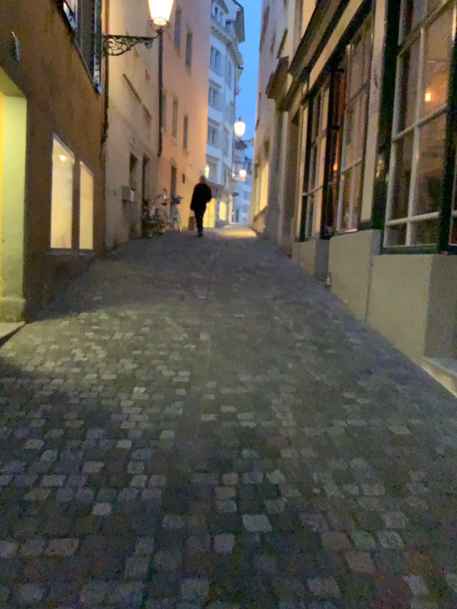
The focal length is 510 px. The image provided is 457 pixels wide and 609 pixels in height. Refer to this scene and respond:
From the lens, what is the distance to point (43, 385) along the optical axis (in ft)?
9.90

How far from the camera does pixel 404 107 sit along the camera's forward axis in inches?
173

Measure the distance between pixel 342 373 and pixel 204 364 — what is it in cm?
94

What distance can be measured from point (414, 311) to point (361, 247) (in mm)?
1377

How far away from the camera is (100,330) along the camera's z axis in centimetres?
425

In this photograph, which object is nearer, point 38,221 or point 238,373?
point 238,373

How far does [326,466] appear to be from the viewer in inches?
87.3

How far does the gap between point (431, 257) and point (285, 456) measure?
1.93 metres

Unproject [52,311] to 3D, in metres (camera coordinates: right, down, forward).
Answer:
(-1.69, 0.13, 4.89)

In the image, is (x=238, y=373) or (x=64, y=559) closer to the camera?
(x=64, y=559)

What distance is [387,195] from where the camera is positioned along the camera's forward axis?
4.59 meters

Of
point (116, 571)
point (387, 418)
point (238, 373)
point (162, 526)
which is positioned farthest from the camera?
point (238, 373)

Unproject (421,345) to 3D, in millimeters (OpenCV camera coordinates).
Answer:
(1345, 327, 3525)

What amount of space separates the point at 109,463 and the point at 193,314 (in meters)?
2.77

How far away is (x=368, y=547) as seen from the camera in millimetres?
1728

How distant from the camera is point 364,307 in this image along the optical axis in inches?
185

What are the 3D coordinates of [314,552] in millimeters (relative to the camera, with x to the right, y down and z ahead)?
(290, 851, 1699)

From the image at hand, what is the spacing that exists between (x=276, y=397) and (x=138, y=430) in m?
0.87

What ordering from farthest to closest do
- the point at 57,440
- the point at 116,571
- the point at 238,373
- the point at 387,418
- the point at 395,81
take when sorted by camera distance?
the point at 395,81, the point at 238,373, the point at 387,418, the point at 57,440, the point at 116,571

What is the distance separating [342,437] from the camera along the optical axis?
2.47 meters

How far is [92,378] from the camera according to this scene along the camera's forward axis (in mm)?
3172

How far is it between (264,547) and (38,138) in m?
4.25

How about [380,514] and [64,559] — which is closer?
[64,559]
